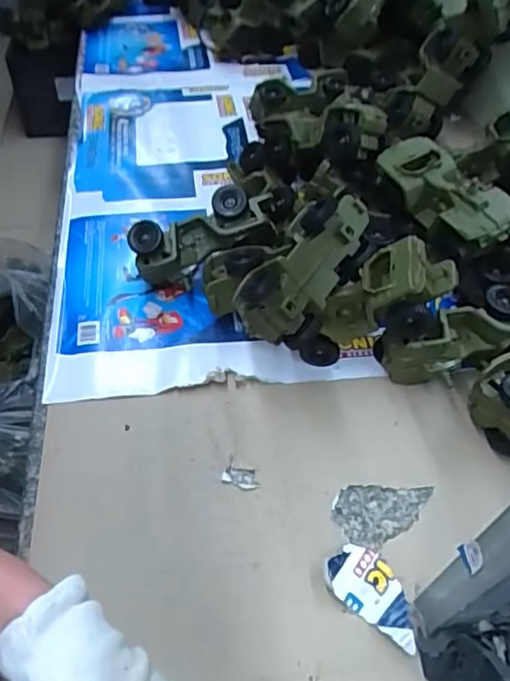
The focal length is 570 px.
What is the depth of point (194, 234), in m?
0.679
